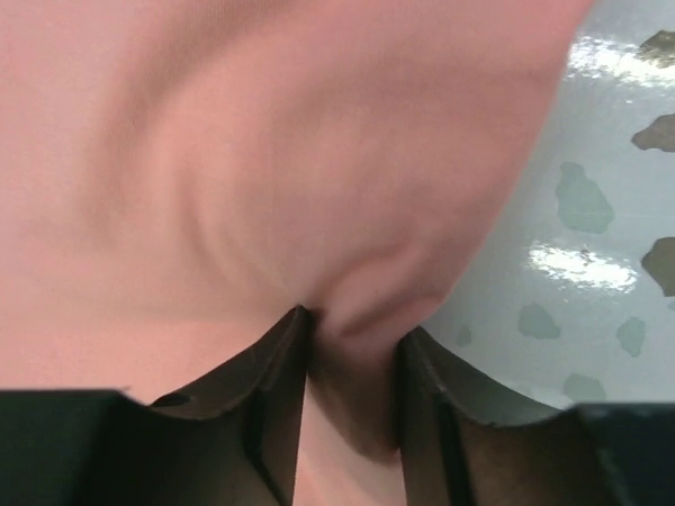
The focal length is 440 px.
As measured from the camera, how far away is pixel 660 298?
0.410ft

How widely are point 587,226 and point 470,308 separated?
0.043 m

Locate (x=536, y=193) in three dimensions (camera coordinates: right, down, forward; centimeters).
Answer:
(5.7, -1.7, 12.4)

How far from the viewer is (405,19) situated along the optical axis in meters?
0.107

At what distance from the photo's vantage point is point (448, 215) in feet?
0.398

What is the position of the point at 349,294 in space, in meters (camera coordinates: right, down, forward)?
(0.004, 0.012, 0.130)

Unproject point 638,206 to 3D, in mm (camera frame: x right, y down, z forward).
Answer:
(83, -13, 118)

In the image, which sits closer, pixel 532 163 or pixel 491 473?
pixel 491 473

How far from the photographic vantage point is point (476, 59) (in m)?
0.108

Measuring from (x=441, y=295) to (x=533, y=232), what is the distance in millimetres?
33

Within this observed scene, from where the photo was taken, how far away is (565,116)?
11.5cm

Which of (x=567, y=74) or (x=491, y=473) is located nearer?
(x=491, y=473)

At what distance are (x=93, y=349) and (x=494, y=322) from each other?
0.154 meters

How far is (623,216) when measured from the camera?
0.120m

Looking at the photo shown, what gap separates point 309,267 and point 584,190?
81 millimetres

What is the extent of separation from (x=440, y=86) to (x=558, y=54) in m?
0.030

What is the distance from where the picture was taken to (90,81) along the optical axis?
0.419 feet

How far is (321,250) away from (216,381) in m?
0.055

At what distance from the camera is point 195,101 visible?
0.411ft

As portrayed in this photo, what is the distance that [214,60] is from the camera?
4.70 inches
